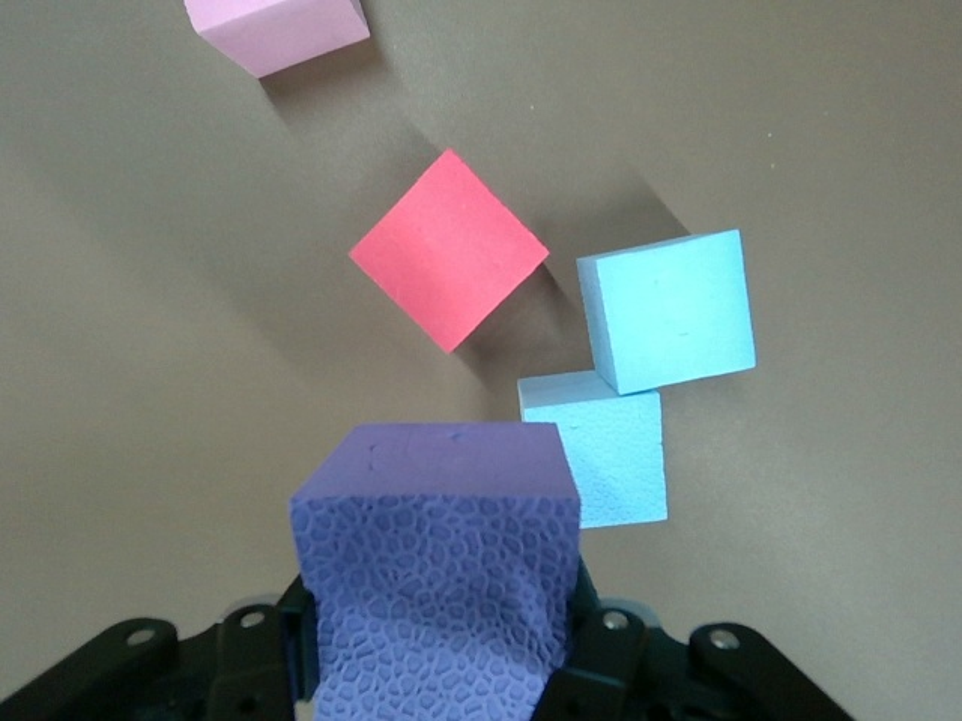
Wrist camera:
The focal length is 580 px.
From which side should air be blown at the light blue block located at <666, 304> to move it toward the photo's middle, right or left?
Right
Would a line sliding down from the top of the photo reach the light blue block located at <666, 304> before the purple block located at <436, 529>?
Yes
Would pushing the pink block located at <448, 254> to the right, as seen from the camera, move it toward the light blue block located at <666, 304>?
Yes
